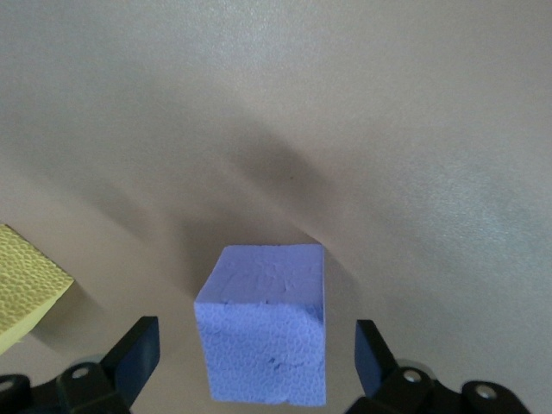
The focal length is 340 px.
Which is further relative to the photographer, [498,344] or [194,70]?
[498,344]

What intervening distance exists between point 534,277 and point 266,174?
165mm

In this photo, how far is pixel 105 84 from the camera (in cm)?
18.2

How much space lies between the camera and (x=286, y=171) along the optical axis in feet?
0.612

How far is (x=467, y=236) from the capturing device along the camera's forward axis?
187mm

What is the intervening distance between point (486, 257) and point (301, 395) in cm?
12.8

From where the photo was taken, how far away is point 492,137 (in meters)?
0.169

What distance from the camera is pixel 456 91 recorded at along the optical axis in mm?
164

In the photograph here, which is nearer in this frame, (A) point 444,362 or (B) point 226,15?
(B) point 226,15

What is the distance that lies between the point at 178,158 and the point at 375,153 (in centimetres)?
11.0

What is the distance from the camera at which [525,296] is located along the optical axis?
0.195 meters

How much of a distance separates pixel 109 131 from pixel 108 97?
18 mm

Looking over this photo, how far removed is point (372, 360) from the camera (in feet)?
0.377

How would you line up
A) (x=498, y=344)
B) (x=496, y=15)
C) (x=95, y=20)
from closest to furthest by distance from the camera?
(x=496, y=15), (x=95, y=20), (x=498, y=344)

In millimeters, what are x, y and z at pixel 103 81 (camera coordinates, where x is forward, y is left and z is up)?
(182, 96, 71)

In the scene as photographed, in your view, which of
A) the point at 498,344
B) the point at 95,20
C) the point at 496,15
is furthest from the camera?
the point at 498,344

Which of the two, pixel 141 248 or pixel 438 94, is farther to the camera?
pixel 141 248

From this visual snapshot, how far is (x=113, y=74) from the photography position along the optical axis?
18.0cm

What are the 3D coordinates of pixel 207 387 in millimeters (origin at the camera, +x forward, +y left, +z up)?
(248, 53, -132)

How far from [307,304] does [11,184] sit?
0.201 meters

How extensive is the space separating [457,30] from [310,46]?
6.9 cm

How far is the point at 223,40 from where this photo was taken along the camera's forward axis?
6.61 inches

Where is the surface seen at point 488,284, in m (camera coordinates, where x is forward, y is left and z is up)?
(0.195, -0.124, -0.043)
